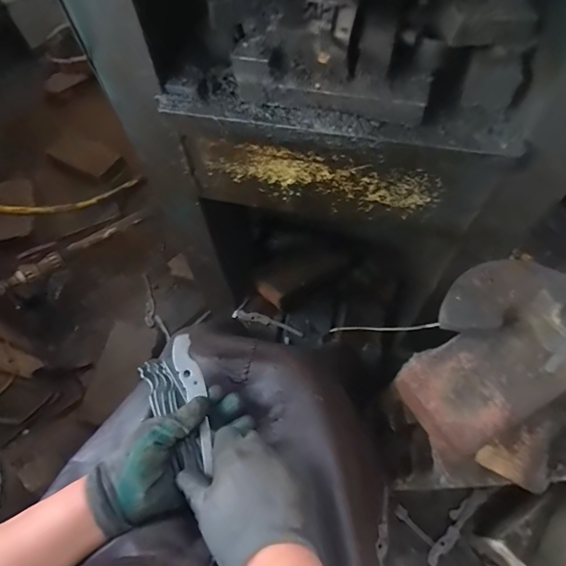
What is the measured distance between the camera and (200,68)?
18.84 inches

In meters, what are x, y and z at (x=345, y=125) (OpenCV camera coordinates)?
(0.070, -0.175, 0.445)

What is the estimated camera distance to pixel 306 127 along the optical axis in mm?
449

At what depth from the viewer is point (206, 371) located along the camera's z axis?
47.9 cm

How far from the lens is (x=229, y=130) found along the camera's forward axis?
0.490m

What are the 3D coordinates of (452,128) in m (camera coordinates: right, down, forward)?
(0.186, -0.170, 0.441)

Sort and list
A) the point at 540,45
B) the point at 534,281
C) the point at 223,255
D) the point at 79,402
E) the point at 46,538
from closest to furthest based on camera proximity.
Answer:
the point at 46,538
the point at 540,45
the point at 534,281
the point at 79,402
the point at 223,255

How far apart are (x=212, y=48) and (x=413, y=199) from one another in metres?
0.312

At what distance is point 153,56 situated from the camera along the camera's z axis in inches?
17.87

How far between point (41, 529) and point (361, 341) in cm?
71.4

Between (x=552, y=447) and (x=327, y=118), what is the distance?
49.4 cm

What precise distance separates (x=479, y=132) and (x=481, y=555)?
783 millimetres

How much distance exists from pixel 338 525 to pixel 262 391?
0.152 meters

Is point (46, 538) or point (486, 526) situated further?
point (486, 526)

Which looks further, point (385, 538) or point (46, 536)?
point (385, 538)

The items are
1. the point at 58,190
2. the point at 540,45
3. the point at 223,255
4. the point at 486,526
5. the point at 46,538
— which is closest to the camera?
the point at 46,538

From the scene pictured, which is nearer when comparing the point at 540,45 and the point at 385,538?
the point at 540,45

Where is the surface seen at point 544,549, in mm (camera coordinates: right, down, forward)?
(396, 403, 605)

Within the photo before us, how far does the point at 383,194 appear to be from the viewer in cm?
54.2

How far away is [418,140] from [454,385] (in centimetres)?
28.7

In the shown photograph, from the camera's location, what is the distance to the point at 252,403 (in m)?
0.447

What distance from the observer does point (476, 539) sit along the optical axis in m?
0.795

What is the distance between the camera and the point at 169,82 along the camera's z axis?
47.4cm
